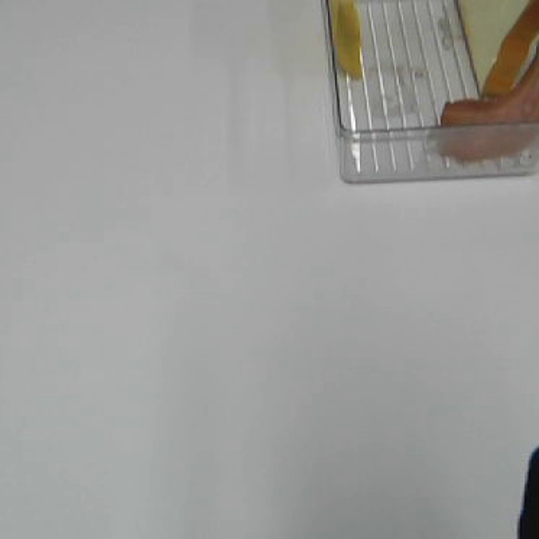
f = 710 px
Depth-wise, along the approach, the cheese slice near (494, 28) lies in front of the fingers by 39.0 cm.
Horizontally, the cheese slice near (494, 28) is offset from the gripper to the right.
